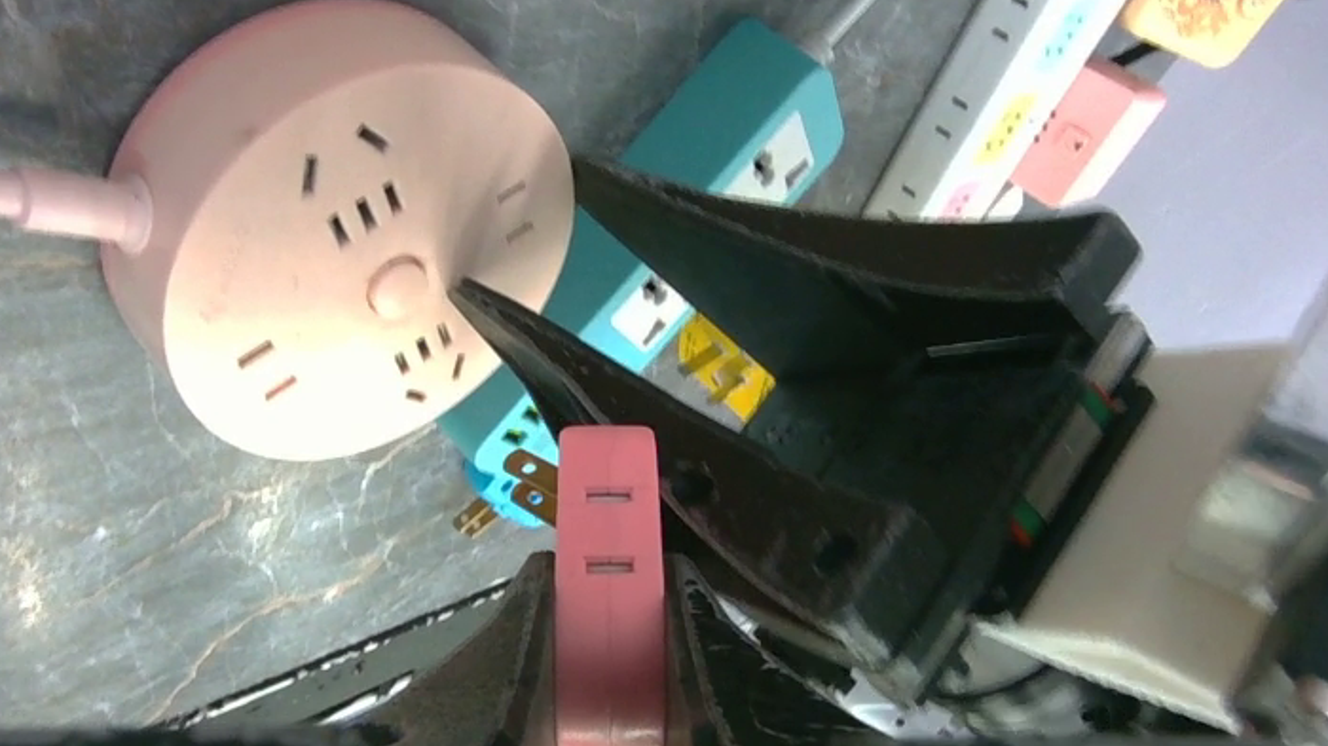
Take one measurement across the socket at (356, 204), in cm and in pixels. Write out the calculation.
Real size ≈ 8.7 cm
Edges: (155, 354), (515, 86)
Apparent size = √((515 − 155)² + (354 − 86)²) = 449 px
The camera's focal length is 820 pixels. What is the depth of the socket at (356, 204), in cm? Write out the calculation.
Distance = focal length × real size / apparent size = 820 × 8.7 / 449 = 15.9 cm
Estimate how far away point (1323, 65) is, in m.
0.579
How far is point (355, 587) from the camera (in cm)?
31.7
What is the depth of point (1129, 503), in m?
0.128
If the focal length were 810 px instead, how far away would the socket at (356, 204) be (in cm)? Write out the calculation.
Distance = focal length × real size / apparent size = 810 × 8.7 / 449 = 15.7 cm
